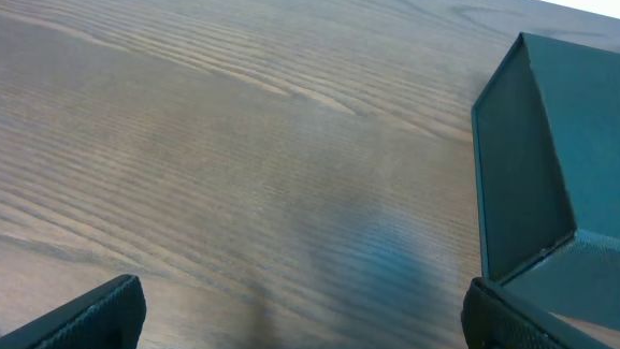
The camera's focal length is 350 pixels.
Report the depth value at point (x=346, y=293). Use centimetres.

21.3 cm

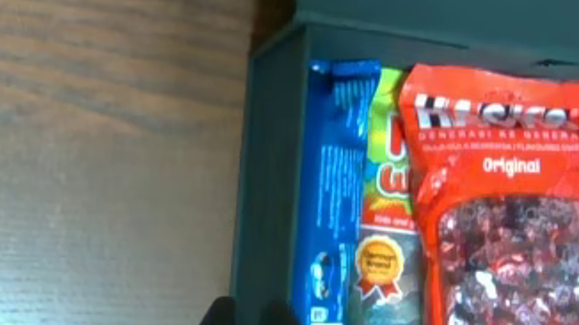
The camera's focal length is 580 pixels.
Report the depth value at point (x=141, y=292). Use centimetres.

28.7 cm

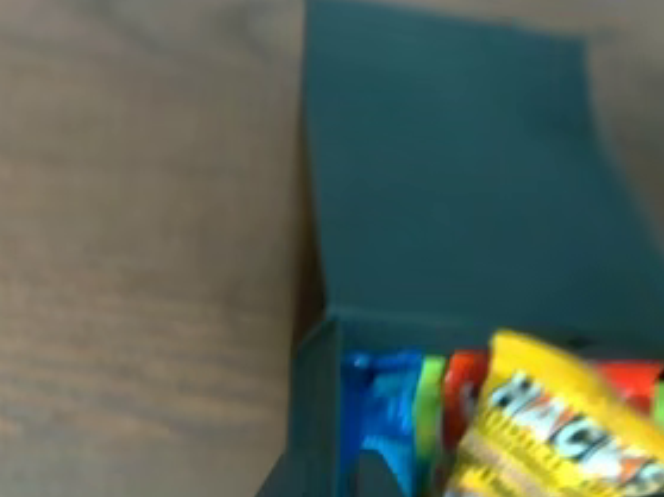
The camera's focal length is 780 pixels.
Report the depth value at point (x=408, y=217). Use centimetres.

39.9 cm

